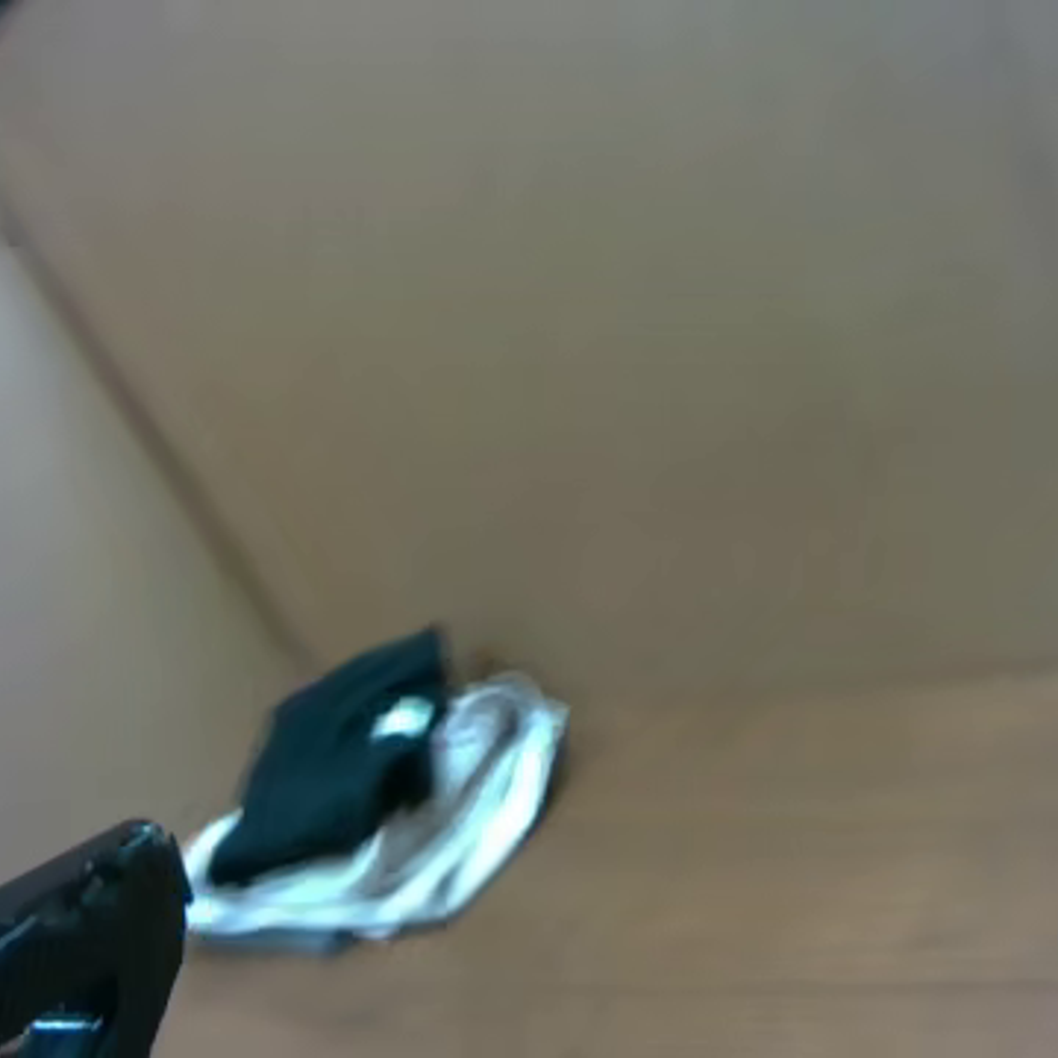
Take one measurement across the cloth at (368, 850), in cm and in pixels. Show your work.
Real size: about 30.2 cm
Opposite edges: (206, 936), (556, 751)
Size in the image = sqrt((556 - 206)^2 + (936 - 751)^2) = 396 px
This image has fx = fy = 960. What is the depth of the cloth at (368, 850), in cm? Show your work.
Depth = focal length * real size / size in the image = 960 * 30.2 / 396 = 73.2 cm
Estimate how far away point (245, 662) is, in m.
1.072
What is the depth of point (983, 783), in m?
0.555
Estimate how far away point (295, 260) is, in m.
0.811
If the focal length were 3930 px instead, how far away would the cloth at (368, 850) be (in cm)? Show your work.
Depth = focal length * real size / size in the image = 3930 * 30.2 / 396 = 299.7 cm
